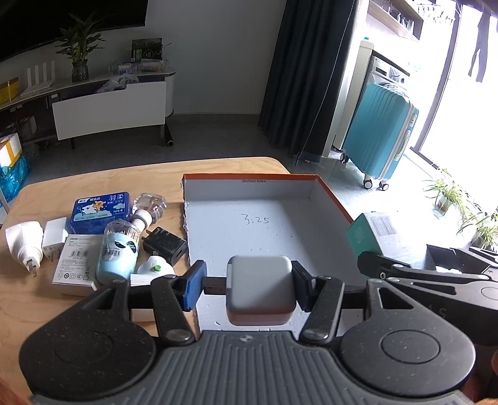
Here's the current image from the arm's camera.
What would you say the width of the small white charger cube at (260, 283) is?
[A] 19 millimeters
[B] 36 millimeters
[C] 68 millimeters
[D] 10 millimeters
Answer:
[B] 36 millimeters
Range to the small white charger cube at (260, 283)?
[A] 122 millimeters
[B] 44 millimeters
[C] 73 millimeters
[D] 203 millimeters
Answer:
[A] 122 millimeters
